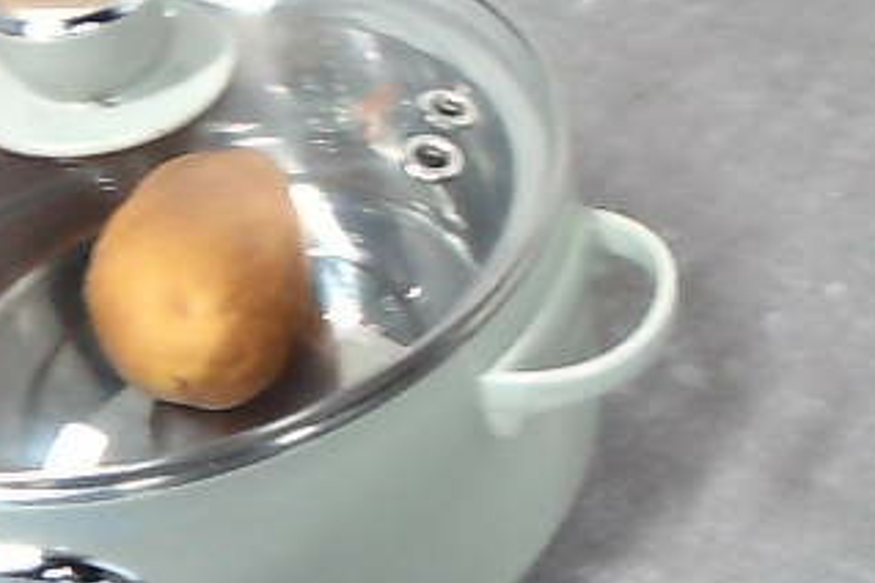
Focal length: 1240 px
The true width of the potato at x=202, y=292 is 6.5 cm.
